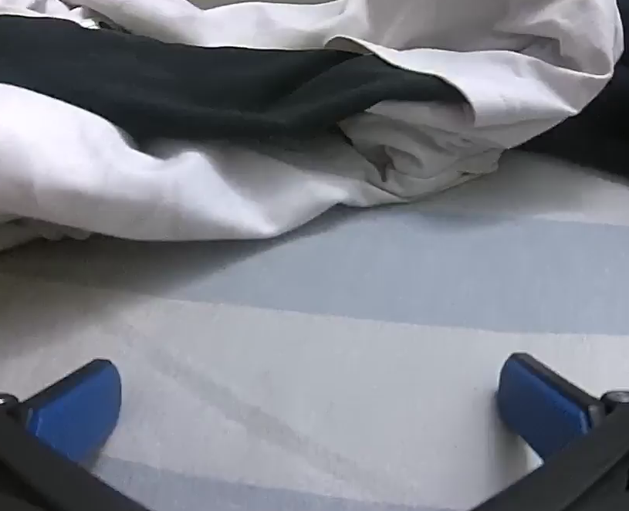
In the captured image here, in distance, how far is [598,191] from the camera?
8.14 inches

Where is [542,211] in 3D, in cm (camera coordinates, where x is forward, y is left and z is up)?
(19.6, -8.3, 1.5)

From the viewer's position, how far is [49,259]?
0.183 metres

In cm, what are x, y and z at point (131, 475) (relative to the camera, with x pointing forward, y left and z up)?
(12.3, 4.3, -5.2)

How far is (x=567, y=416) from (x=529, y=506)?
3.5 centimetres

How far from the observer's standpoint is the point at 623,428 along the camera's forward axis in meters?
0.077

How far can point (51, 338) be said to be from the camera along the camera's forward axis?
0.156m

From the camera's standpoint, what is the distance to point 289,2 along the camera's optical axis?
426 millimetres

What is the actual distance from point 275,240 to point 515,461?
10.4cm

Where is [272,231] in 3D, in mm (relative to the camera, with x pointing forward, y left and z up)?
(184, 14, 8)

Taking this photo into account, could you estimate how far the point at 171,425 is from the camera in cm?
13.4

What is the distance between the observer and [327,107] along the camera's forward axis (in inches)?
6.94

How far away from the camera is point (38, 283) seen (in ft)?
0.570

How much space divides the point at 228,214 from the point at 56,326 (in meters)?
0.064

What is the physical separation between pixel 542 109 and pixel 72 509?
174 mm

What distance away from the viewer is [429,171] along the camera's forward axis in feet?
0.650
